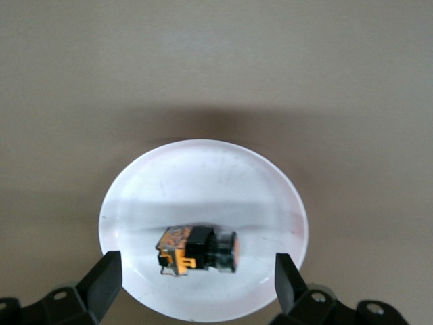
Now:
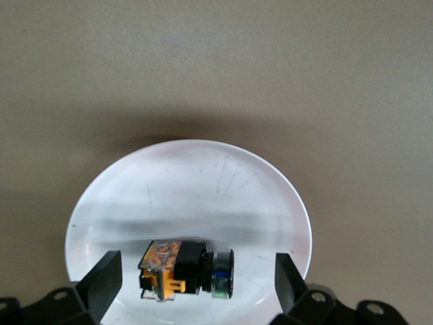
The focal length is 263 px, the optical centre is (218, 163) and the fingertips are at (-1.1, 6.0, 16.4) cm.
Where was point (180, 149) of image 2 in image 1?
[183, 148]
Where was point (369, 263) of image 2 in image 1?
[366, 241]
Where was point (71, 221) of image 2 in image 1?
[101, 213]
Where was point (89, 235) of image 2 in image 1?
[117, 224]
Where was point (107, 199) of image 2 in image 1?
[128, 194]
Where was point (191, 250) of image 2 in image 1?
[200, 233]
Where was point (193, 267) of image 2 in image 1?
[200, 247]
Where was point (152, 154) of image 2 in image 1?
[161, 154]
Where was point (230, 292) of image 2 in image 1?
[233, 267]
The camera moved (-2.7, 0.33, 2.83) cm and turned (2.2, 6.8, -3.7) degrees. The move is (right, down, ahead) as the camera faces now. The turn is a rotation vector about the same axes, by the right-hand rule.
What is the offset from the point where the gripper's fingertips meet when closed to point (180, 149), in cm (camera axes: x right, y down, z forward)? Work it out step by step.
Same point in image 1: (183, 148)
Lens distortion: small
With the camera's turn undone = (183, 148) rotated by (-2.2, -6.8, 3.7) degrees = (151, 155)
Shift in x = 151 - 180 = -29 px
Pixels from centre = 151 - 218 = -67 px
Depth = (focal length * move right - pixels from centre * move ahead) / shift = (263 * (-2.7) - (-67) * 2.83) / (-29) = (-710.1 - (-189.61)) / (-29) = -520.49 / (-29) = 17.9 cm
Right of the camera = (x - centre x) * depth / focal length = (180 - 218) * 17.9 / 263 = -2.6 cm
Down from the camera = (y - centre y) * depth / focal length = (149 - 163) * 17.9 / 263 = -1.0 cm
From the fingertips = (right, down, depth) - fingertips = (-2.6, -1.0, 17.9) - (-1.1, 6.0, 16.4) = (-1.5, -7.0, 1.5) cm
Would the fingertips close on that exact spot? no
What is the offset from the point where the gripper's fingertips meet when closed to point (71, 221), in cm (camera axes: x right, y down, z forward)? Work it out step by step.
Same point in image 1: (101, 213)
Lens distortion: small
With the camera's turn undone = (101, 213) rotated by (-2.2, -6.8, 3.7) degrees = (57, 218)
Shift in x = 57 - 71 = -14 px
Pixels from centre = 57 - 218 = -161 px
Depth = (focal length * move right - pixels from centre * move ahead) / shift = (263 * (-2.7) - (-161) * 2.83) / (-14) = (-710.1 - (-455.63)) / (-14) = -254.47 / (-14) = 18.2 cm
Right of the camera = (x - centre x) * depth / focal length = (71 - 218) * 18.2 / 263 = -10.2 cm
Down from the camera = (y - centre y) * depth / focal length = (221 - 163) * 18.2 / 263 = 4.0 cm
From the fingertips = (right, down, depth) - fingertips = (-10.2, 4.0, 18.2) - (-1.1, 6.0, 16.4) = (-9.1, -2.0, 1.8) cm
Would the fingertips close on that exact spot? no
